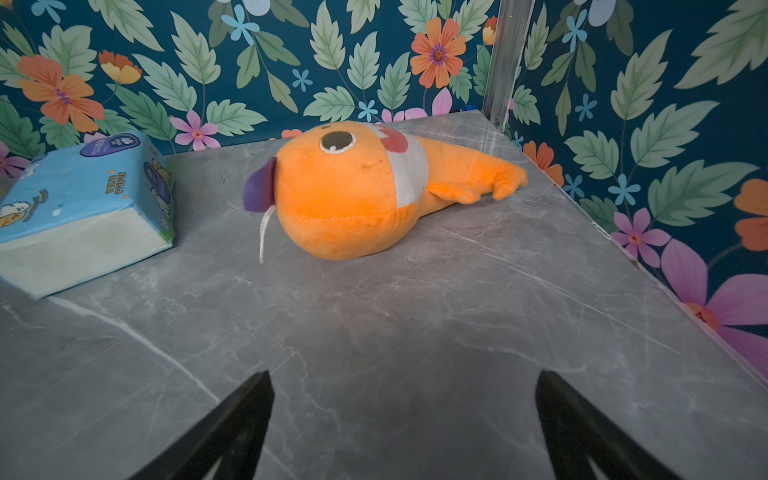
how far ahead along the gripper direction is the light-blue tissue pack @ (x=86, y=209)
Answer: About 130 millimetres
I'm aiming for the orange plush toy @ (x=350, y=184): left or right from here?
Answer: Left
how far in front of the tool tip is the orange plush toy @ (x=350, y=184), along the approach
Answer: About 101 millimetres
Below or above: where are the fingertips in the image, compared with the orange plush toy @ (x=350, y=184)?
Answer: Below
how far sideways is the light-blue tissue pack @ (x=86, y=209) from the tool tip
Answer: Left 237 millimetres
